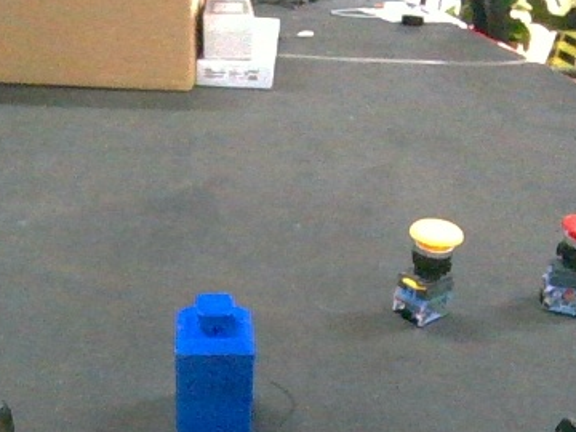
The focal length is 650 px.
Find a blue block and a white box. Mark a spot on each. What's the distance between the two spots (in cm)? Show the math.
Blue block: at (215, 338), depth ≈ 37.1 cm
White box: at (247, 74), depth ≈ 116.6 cm
Offset in the image plane ≈ 42.9 cm
Depth offset = 116.6 - 37.1 = 79.5 cm
Straight-line distance = √(offset in the image plane² + depth offset²) = √(42.9² + 79.5²) = 90.3 cm
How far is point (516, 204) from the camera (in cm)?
75.4
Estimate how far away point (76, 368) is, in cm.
45.9
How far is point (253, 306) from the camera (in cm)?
53.6
